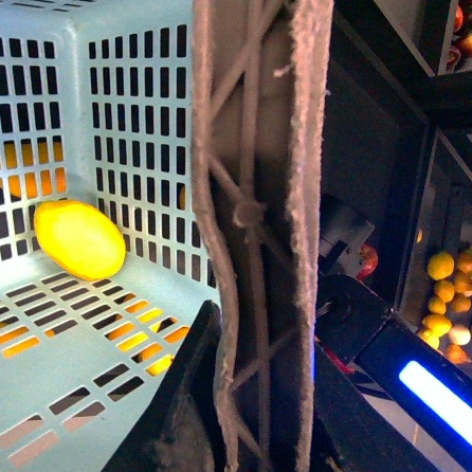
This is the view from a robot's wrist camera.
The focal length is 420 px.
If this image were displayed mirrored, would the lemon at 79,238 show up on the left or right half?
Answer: right
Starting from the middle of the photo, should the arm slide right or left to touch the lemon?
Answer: left
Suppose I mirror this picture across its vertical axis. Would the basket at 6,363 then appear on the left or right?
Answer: right
